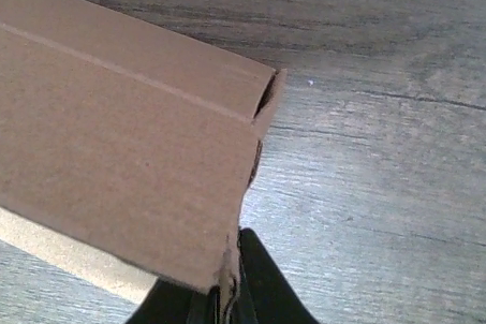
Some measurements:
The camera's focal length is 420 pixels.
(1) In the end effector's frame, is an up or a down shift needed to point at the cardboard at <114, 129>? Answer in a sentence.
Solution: It's up.
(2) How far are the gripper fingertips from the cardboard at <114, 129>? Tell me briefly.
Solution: 3.8cm.
